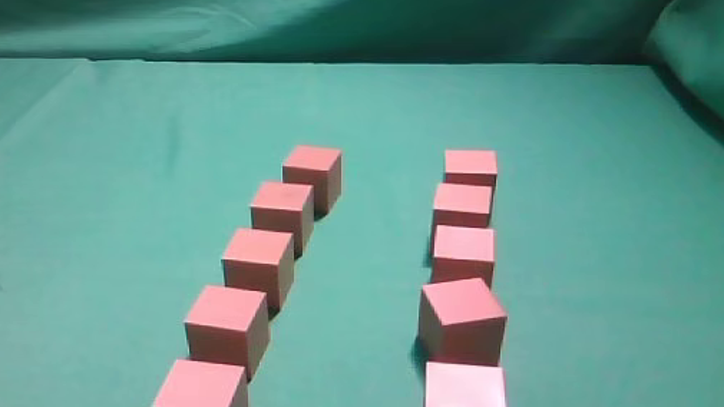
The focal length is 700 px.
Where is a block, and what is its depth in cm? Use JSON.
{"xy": [460, 317], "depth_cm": 31.0}
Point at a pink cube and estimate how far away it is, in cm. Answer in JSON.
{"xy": [228, 317], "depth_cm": 31.7}
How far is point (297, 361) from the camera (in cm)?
32.5
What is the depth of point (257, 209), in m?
0.399
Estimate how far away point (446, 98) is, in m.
0.584
